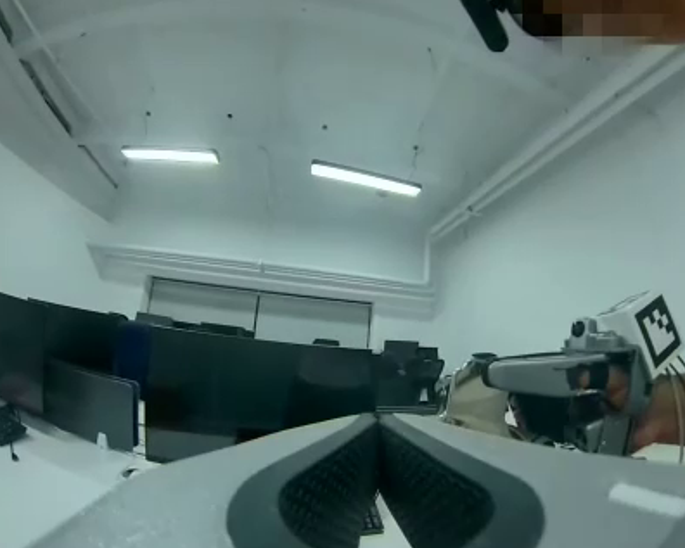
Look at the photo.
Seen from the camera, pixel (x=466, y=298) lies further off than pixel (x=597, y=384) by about ten feet.
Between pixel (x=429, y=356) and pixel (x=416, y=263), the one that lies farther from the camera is pixel (x=416, y=263).
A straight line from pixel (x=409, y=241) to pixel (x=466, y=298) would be five feet long.
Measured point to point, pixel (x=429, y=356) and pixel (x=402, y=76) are ten feet apart.
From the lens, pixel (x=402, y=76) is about seven feet away.
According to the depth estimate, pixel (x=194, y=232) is twelve feet from the camera.
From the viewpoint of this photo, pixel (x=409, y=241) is fourteen feet away.
